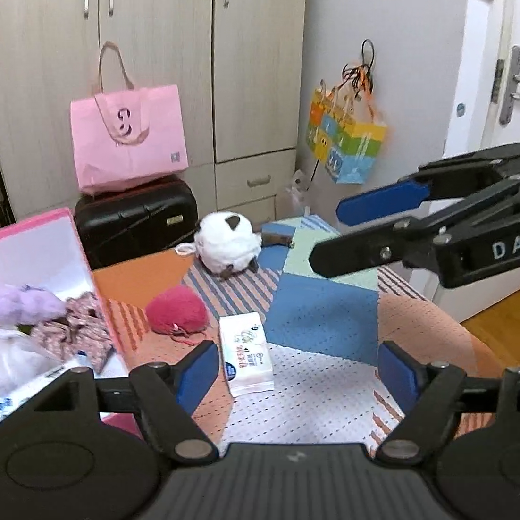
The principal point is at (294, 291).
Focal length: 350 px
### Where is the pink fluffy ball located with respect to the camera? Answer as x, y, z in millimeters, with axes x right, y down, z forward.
(-116, 46, 336)

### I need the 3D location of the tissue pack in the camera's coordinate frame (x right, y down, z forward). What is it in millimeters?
(-44, 81, 315)

